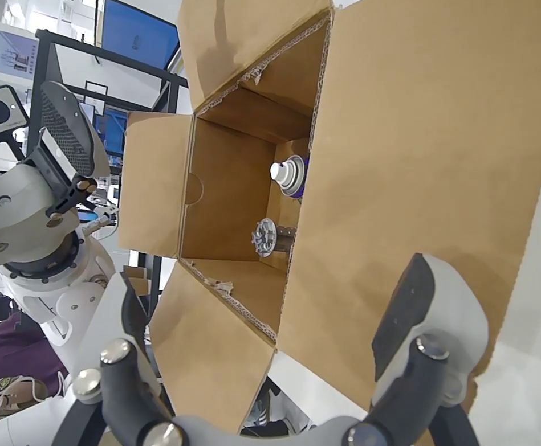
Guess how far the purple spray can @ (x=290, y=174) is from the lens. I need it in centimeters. ~28.6cm
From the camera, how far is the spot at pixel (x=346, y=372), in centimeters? ~15.4cm
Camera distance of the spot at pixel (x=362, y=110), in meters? ~0.154m
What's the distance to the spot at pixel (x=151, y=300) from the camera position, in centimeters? ~89.0cm
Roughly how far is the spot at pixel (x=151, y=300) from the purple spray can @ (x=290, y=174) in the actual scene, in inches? ~31.3in
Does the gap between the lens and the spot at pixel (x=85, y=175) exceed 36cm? Nope
